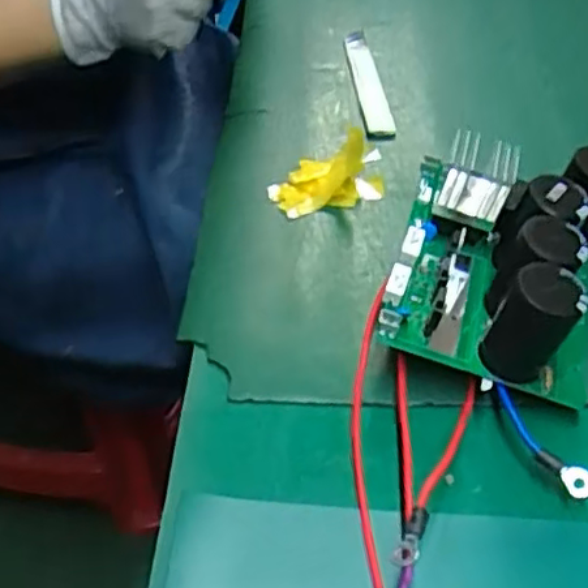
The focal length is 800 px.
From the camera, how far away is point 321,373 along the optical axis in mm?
426

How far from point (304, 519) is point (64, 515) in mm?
848

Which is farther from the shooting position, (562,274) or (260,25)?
(260,25)

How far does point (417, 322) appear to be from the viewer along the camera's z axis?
41.0 centimetres

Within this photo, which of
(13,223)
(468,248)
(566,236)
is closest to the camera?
(566,236)

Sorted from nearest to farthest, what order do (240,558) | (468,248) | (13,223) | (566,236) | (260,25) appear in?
(240,558) → (566,236) → (468,248) → (260,25) → (13,223)

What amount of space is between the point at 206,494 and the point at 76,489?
0.776 meters

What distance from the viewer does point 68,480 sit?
106.8cm

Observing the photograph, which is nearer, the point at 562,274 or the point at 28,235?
the point at 562,274

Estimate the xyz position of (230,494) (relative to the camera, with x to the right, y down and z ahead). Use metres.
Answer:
(-0.030, 0.094, 0.370)

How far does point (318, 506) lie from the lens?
37.1cm

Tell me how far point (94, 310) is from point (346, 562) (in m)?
0.419

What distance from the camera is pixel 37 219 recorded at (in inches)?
28.21

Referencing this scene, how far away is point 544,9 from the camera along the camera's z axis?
2.365 ft

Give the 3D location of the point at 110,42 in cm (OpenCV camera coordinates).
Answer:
(-13.8, -18.9, 61.3)

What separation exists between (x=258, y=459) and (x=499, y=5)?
1.729 feet

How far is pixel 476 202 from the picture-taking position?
18.00 inches

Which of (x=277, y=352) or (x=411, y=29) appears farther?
(x=411, y=29)

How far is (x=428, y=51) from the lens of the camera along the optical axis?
67.3 cm

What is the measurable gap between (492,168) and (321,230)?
11.2 cm

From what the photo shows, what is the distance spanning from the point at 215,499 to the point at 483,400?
147mm

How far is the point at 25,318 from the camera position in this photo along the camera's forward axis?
0.743 m

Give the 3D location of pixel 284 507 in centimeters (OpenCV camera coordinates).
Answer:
(-0.4, 10.0, 37.1)
